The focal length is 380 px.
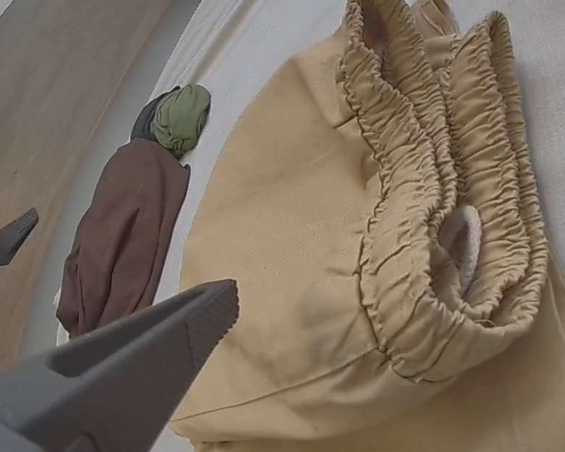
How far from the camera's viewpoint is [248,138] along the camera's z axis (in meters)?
0.258

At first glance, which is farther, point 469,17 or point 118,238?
point 118,238

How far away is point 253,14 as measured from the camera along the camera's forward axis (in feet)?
1.708

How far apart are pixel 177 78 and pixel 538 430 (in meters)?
0.860

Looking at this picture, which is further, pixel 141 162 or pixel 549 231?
pixel 141 162

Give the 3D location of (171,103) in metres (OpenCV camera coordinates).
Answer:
(-0.164, -0.163, 0.537)

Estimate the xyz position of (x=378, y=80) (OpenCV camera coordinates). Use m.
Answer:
(0.036, -0.055, 0.135)

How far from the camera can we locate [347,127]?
0.166 m

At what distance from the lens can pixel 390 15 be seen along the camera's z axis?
14.1cm

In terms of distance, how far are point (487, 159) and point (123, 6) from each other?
1256 mm

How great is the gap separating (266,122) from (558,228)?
0.183 metres

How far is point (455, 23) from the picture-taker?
0.173 metres

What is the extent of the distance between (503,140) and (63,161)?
1053 mm

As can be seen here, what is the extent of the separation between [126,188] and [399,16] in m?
0.492

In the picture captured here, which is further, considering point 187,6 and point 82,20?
point 187,6

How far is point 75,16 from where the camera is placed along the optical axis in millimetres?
973

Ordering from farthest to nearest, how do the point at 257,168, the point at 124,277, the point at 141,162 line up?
the point at 141,162
the point at 124,277
the point at 257,168

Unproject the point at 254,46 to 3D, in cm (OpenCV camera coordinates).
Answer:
(-4.6, -22.3, 45.9)

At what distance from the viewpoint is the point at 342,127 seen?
17.2 centimetres

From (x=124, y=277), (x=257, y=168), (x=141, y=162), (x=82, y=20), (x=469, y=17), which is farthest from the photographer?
(x=82, y=20)

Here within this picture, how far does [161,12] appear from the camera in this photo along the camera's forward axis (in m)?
1.107

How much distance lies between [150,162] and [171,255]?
163 mm

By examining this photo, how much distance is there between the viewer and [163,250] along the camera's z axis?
46.6 cm
